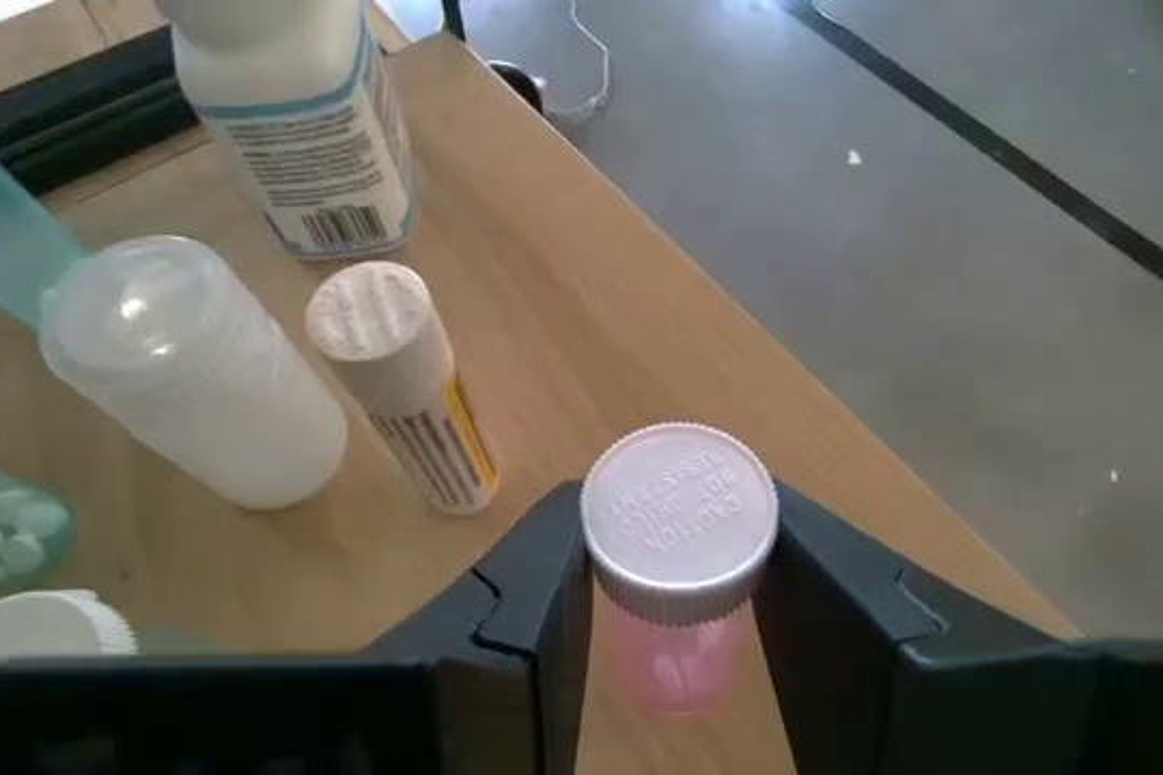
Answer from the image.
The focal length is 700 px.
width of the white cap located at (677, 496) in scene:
2.4 centimetres.
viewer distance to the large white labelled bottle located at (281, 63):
14.5 centimetres.
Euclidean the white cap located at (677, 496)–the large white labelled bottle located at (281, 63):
12.5 centimetres.
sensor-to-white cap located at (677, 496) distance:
9.2 centimetres.
